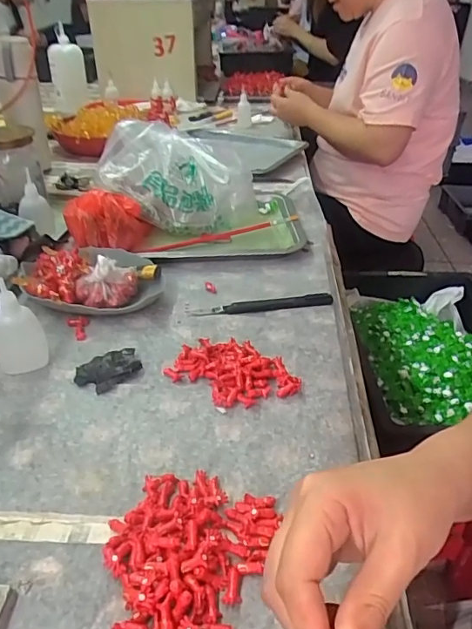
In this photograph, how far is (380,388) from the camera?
0.797 meters

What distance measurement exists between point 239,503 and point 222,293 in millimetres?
287

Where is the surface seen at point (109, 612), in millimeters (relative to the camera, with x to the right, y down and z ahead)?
(-76, 178, 293)

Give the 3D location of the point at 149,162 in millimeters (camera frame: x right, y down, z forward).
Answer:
(-117, -206, 668)

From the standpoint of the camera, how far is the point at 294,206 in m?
0.754

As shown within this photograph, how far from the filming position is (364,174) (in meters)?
1.077

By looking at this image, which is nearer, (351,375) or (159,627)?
(159,627)

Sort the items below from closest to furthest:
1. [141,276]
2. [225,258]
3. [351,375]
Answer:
[351,375]
[141,276]
[225,258]

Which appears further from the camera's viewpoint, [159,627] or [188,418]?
[188,418]

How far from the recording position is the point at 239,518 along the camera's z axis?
0.338 metres

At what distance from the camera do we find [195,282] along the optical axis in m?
0.604

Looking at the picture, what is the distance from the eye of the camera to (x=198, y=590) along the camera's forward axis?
28.9 centimetres

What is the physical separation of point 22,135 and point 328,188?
0.673m

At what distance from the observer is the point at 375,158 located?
0.976m

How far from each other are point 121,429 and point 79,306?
0.166 m

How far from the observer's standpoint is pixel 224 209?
0.729m

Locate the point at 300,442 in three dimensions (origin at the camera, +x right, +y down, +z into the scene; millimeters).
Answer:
(52, 104, 399)

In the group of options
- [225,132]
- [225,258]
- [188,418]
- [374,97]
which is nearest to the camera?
[188,418]

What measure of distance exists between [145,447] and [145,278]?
0.231 meters

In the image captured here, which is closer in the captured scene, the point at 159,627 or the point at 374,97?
the point at 159,627

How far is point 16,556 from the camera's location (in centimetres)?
32.1

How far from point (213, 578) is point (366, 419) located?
19.9 cm

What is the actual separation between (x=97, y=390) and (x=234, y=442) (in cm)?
14.0
